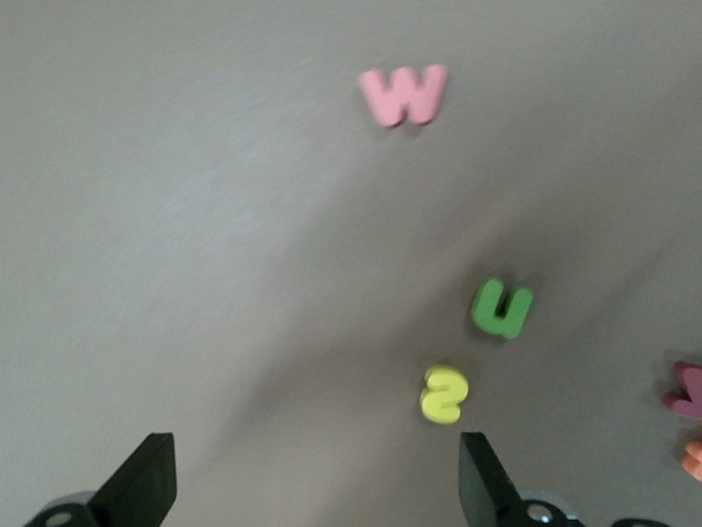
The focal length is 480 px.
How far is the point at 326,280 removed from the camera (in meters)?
0.226

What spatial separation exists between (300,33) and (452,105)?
0.243 feet

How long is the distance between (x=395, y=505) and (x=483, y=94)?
0.202 meters

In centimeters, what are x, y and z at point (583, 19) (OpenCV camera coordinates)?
(10.1, -10.6, 20.8)

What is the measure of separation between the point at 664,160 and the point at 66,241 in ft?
0.909

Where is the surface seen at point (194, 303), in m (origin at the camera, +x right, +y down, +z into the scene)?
(-0.074, 0.019, 0.227)

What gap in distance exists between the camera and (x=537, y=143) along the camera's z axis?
0.216 metres

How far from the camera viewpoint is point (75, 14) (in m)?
0.209

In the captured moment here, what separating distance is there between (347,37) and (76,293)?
17.2cm

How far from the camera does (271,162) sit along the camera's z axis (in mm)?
218

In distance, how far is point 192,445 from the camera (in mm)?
237

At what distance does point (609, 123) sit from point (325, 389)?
179 mm

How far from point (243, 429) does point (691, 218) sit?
0.767ft

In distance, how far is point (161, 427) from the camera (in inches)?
9.29

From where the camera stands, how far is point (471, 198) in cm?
22.0

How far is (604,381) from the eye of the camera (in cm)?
23.3

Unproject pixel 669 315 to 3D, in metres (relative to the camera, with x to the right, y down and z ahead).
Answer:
(0.151, 0.025, 0.229)

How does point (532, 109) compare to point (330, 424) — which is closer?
point (532, 109)

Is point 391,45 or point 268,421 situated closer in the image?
point 391,45

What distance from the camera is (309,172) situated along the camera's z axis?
0.219 m
